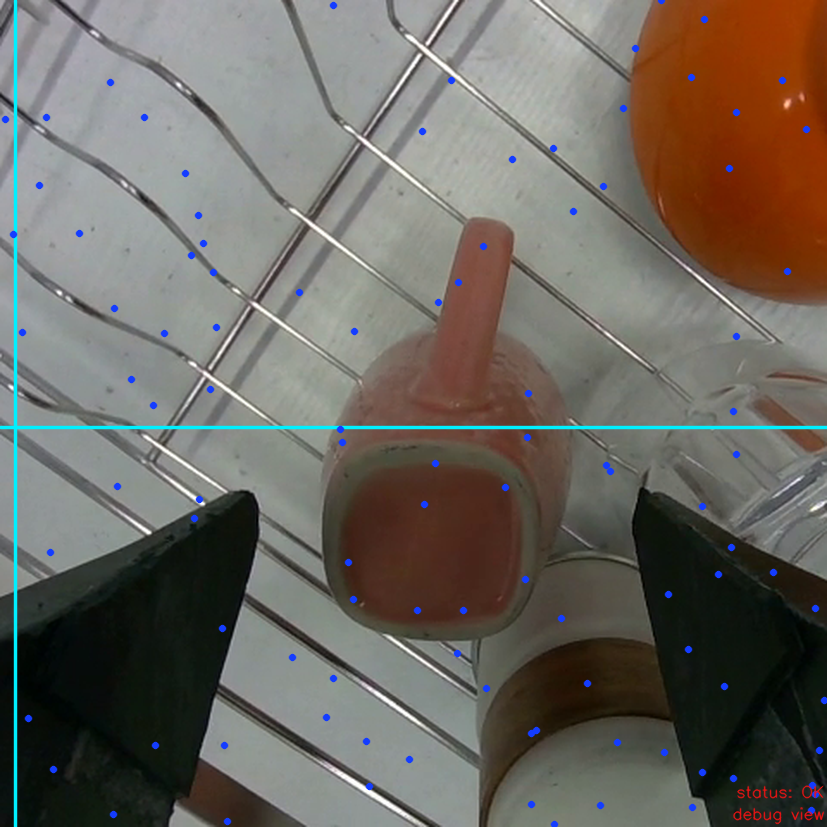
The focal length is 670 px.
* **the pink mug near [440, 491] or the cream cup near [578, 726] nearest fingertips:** pink mug
